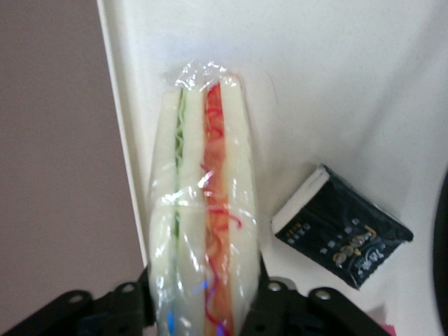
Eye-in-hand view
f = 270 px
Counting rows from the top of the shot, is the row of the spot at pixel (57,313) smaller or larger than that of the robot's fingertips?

larger

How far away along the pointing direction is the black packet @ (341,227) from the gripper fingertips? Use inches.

0.4

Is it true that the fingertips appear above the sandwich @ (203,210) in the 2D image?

no

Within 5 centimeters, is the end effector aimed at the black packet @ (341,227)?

no

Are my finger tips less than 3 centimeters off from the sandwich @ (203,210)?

no

